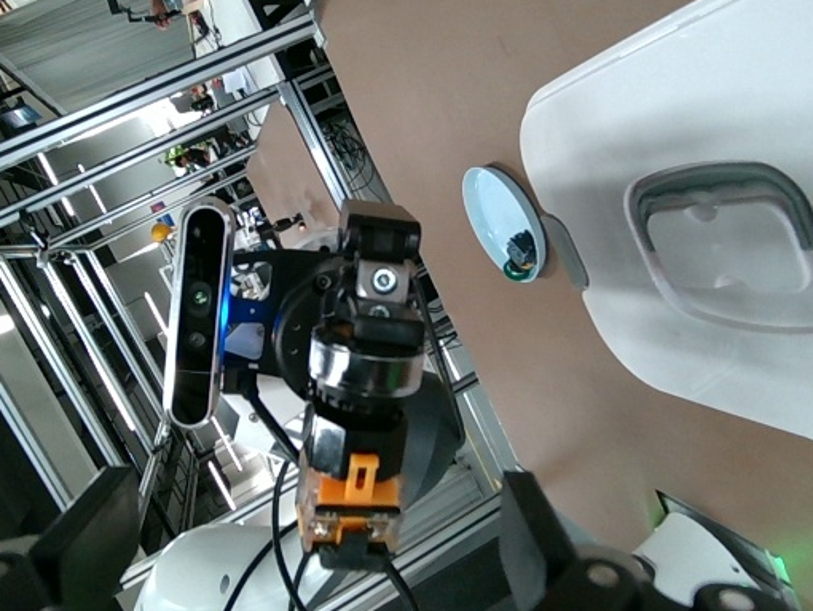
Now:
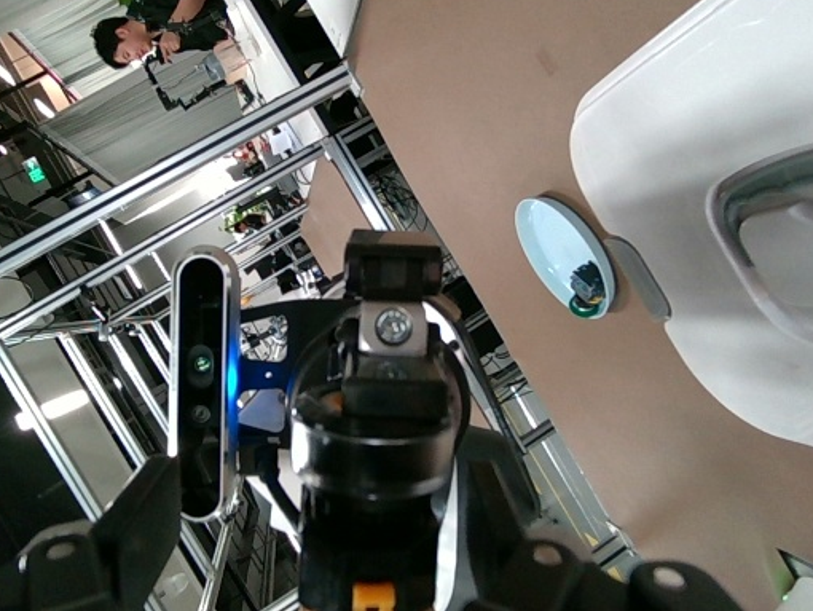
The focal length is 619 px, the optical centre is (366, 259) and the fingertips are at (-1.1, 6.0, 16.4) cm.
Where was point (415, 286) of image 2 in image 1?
[399, 251]
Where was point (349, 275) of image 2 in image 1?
[344, 236]
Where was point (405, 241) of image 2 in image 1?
[393, 215]
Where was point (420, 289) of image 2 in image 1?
[402, 254]
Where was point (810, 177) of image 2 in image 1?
[702, 187]
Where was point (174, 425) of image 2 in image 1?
[173, 348]
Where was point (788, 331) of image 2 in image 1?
[675, 305]
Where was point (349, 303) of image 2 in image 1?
[324, 256]
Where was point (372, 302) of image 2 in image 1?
[368, 261]
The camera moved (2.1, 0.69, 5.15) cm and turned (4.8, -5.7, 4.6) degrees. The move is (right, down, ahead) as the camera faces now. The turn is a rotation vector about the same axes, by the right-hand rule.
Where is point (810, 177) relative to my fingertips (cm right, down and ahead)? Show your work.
In image 1: (702, 187)
Lens distortion: small
Without the rotation = (702, 187) rotated by (-4.8, 5.7, -4.6) degrees = (778, 206)
Parallax in x = 778 − 810 = -32 px
Pixels from centre = 778 − 366 = 412 px
Depth = (focal length × move right − pixels from centre × move ahead) / parallax = (619 × 2.1 − 412 × 5.15) / (-32) = (1299.9 − 2121.8) / (-32) = -821.9 / (-32) = 25.7 cm
Right of the camera ≈ 18.7 cm
Down from the camera ≈ -3.4 cm
From the fingertips = (right, down, depth) − fingertips = (18.7, -3.4, 25.7) − (-1.1, 6.0, 16.4) = (19.8, -9.4, 9.3) cm
Between the fingers? no
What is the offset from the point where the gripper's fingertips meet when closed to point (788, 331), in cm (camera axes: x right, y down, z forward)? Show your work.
In image 1: (675, 305)
Lens distortion: small
Without the rotation = (675, 305) rotated by (-4.8, 5.7, -4.6) degrees = (764, 332)
Parallax in x = 764 − 788 = -24 px
Pixels from centre = 764 − 366 = 398 px
Depth = (focal length × move right − pixels from centre × move ahead) / parallax = (619 × 2.1 − 398 × 5.15) / (-24) = (1299.9 − 2049.7) / (-24) = -749.8 / (-24) = 31.2 cm
Right of the camera ≈ 21.6 cm
Down from the camera ≈ 3.7 cm
From the fingertips = (right, down, depth) − fingertips = (21.6, 3.7, 31.2) − (-1.1, 6.0, 16.4) = (22.7, -2.3, 14.8) cm
Between the fingers? no
